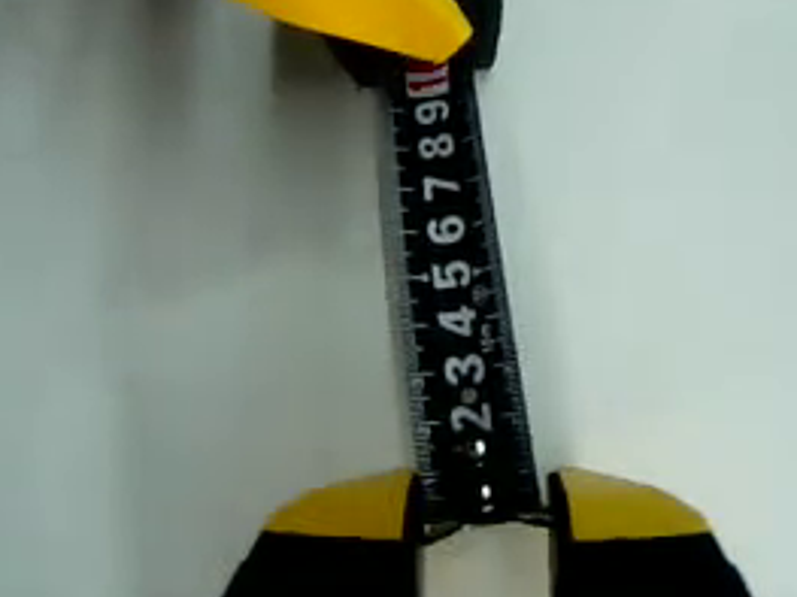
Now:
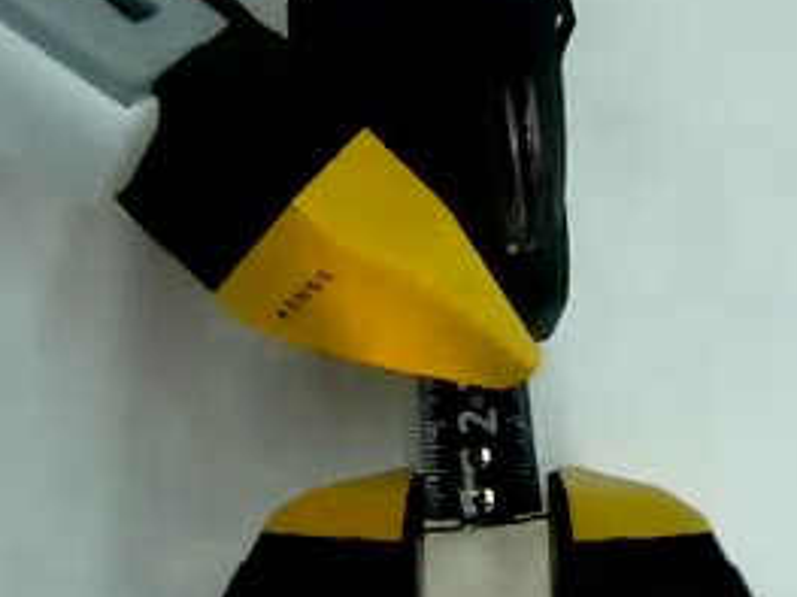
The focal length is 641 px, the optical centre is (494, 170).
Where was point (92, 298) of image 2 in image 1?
[90, 90]
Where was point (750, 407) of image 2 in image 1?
[684, 131]
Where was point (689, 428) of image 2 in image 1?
[627, 146]
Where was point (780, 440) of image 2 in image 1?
[717, 163]
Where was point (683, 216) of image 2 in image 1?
out of view
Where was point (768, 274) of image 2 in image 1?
[697, 22]
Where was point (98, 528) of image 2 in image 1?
[82, 292]
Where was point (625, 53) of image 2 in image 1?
out of view
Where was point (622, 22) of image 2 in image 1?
out of view
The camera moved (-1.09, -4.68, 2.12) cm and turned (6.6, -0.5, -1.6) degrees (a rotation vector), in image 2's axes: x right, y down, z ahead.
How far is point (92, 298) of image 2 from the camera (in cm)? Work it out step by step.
Match in image 1: (90, 90)
Lens distortion: too large to triangulate
Depth by eye ≈ 15.8 cm
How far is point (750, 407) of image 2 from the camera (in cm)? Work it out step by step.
Match in image 1: (684, 131)
Lens distortion: too large to triangulate
Depth by eye ≈ 13.6 cm
